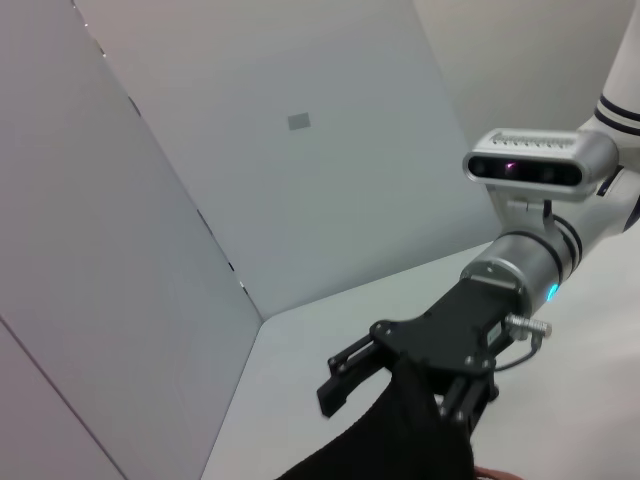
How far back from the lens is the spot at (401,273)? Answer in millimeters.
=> 903
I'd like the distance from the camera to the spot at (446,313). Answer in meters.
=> 0.376
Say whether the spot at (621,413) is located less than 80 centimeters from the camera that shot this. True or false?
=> true
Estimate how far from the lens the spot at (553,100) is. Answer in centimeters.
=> 86.1
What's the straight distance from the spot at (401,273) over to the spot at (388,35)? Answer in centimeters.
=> 33.5
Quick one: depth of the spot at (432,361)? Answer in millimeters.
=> 337
